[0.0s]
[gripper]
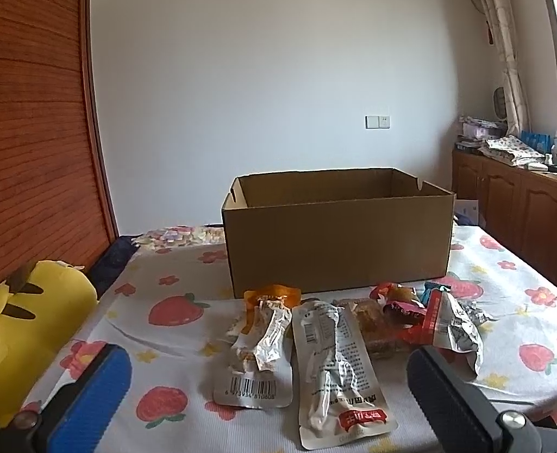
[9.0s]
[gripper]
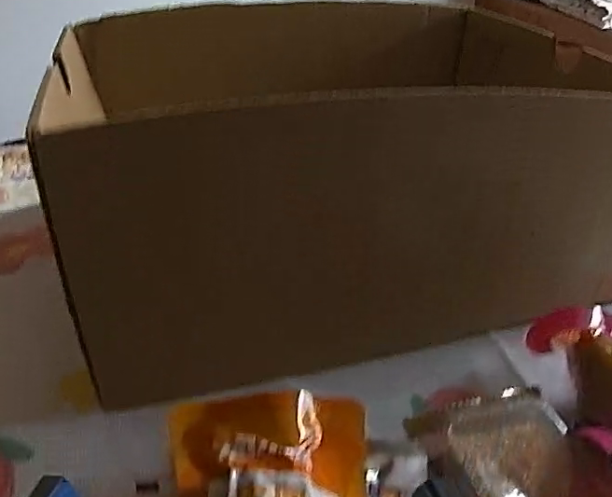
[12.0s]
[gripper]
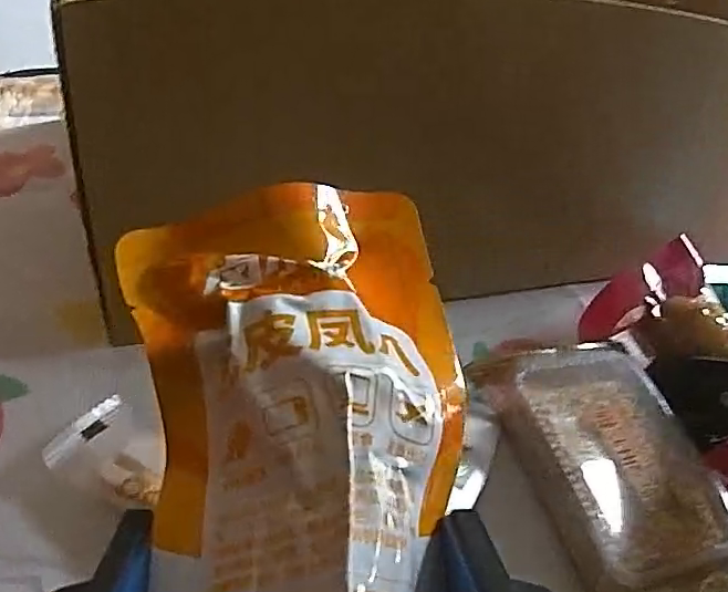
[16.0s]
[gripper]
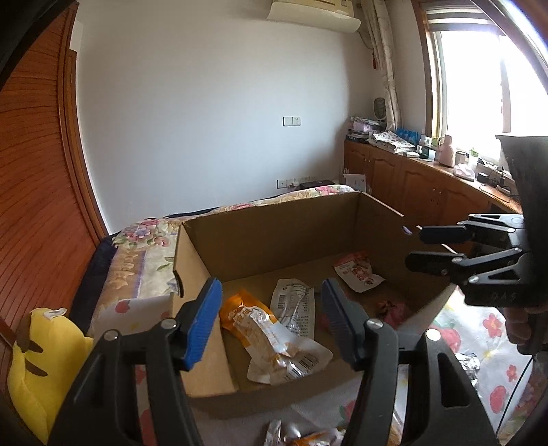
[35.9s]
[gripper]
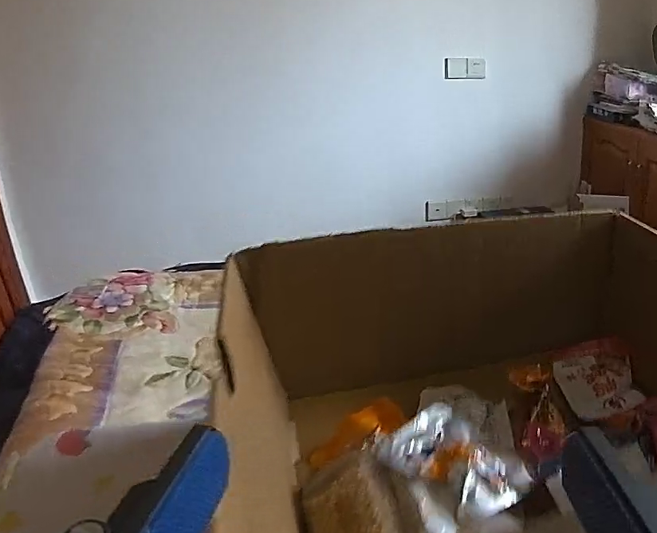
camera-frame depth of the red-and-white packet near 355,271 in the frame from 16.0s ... 330mm
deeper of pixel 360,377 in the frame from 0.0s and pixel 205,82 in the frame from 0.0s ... Pixel 205,82 in the frame from 0.0s
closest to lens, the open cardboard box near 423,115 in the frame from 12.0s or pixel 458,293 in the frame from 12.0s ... The open cardboard box near 423,115 in the frame from 12.0s
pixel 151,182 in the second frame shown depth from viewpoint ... 170mm
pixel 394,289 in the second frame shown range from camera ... 230mm
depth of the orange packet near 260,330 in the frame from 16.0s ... 224mm
